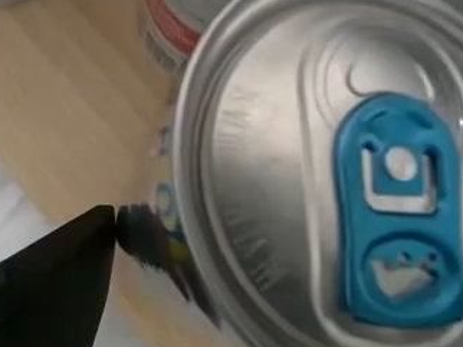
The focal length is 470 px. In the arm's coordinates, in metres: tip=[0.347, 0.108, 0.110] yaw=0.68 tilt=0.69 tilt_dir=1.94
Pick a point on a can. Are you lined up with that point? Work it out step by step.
Can: pixel (376, 169)
Spot straight below the gripper: (235, 224)
Gap right in the image ≈ 0.000 m
Gap up in the image ≈ 0.000 m
Image right, in the arm's axes = (cos(yaw), sin(yaw)) = (cos(0.68), sin(0.68)) = (0.778, 0.629)
Image up, in the arm's axes = (-sin(yaw), cos(yaw)) = (-0.629, 0.778)
Move = gap right × image right + gap up × image up = 0.000 × (0.778, 0.629) + 0.000 × (-0.629, 0.778) = (0.000, 0.000) m
Target = tip + move = (0.347, 0.108) + (0.000, 0.000) = (0.347, 0.108) m
Length of the move = √(0.000² + 0.000²) = 0.000 m
Lined up (within 0.02 m)? 0.000 < 0.02, so yes
